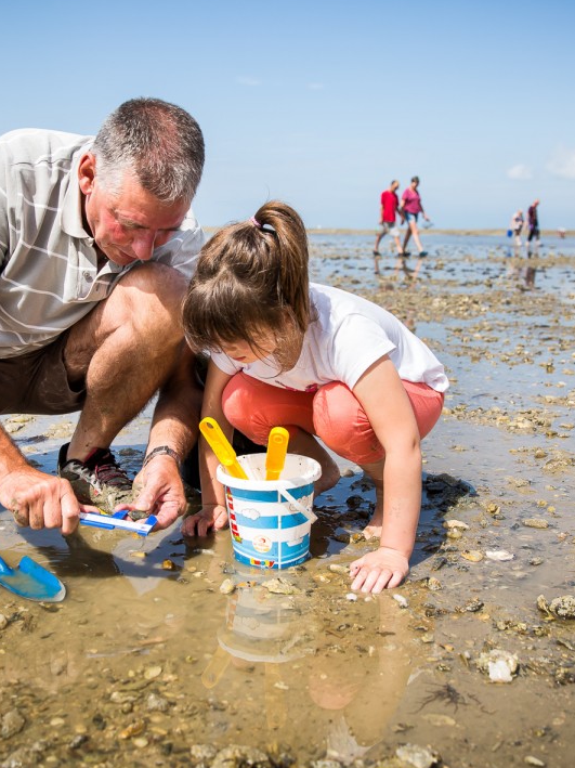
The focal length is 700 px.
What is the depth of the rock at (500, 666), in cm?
189.9
